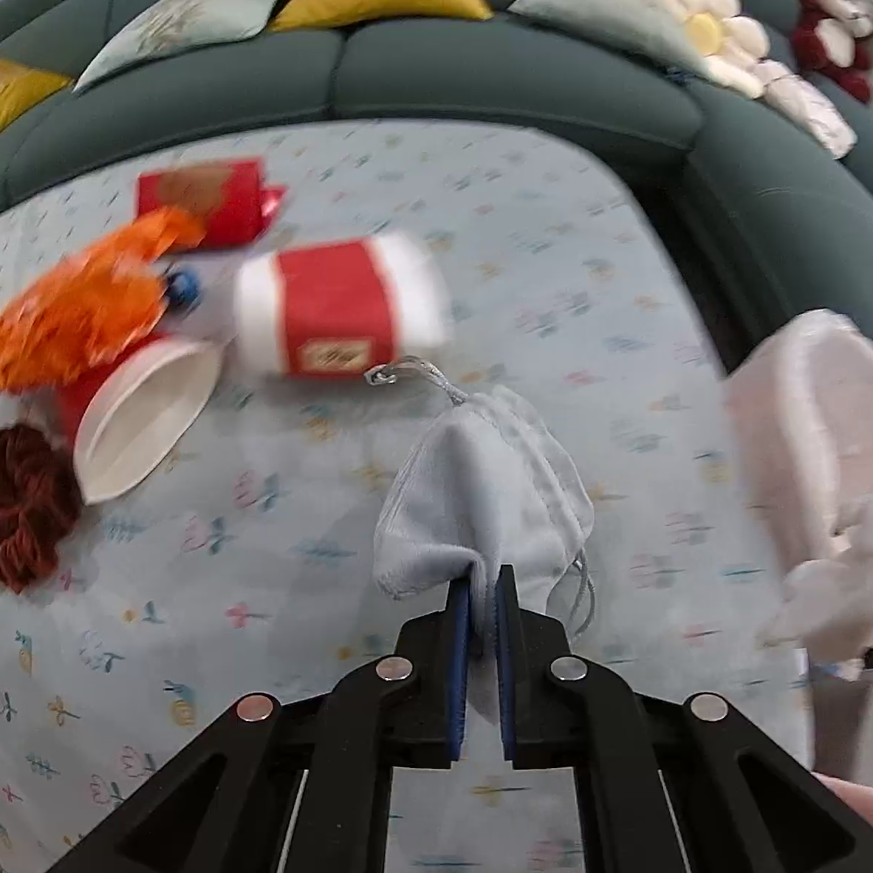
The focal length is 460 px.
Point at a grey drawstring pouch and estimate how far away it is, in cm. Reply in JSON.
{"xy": [481, 485], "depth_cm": 13.4}
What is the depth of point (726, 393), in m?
0.239
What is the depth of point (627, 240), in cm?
28.0
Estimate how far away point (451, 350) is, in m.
0.216
